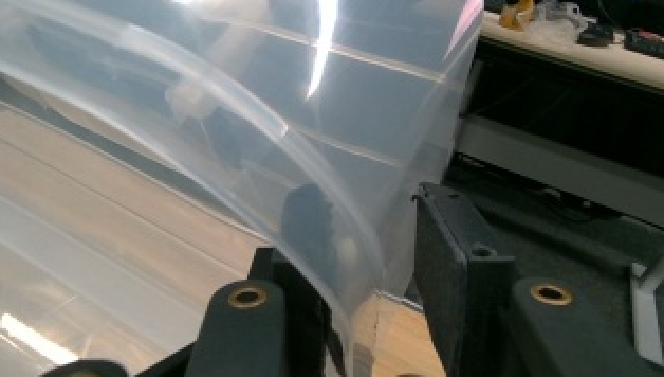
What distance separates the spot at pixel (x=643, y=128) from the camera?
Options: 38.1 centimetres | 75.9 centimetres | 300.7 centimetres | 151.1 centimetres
151.1 centimetres
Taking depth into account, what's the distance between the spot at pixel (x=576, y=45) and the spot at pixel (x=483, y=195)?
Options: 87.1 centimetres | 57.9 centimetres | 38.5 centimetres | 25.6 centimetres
87.1 centimetres
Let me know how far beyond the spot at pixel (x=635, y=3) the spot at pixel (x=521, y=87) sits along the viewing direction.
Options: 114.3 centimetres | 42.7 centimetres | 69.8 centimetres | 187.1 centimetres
42.7 centimetres
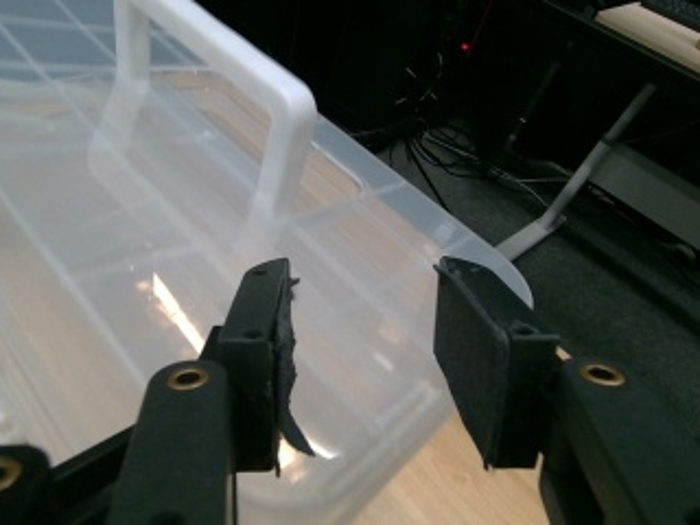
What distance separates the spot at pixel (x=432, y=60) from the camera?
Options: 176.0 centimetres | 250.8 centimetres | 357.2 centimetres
176.0 centimetres
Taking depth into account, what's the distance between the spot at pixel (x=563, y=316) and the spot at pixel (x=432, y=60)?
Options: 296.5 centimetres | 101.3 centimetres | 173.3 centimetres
101.3 centimetres
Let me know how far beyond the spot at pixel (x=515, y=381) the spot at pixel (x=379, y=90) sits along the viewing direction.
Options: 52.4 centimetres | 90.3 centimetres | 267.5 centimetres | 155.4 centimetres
155.4 centimetres
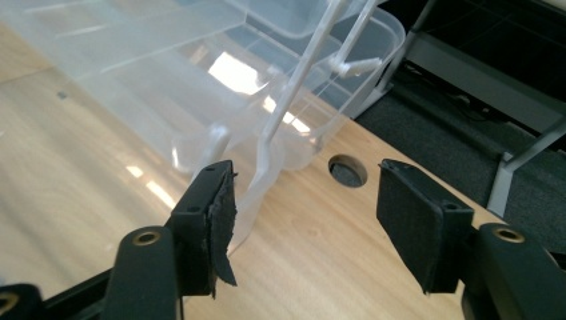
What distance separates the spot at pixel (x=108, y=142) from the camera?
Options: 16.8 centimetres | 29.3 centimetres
29.3 centimetres
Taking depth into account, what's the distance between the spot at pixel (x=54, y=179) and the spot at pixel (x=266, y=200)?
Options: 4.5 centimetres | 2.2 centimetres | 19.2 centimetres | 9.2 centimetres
19.2 centimetres
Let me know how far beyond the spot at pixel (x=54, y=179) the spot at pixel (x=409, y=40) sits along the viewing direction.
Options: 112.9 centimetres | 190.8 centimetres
112.9 centimetres
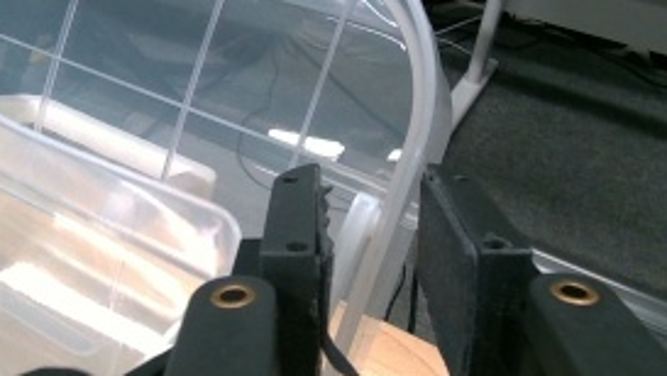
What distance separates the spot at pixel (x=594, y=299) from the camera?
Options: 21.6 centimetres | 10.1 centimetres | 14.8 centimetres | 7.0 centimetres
7.0 centimetres
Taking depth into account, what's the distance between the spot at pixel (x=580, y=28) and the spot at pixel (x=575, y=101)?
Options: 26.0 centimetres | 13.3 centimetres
26.0 centimetres
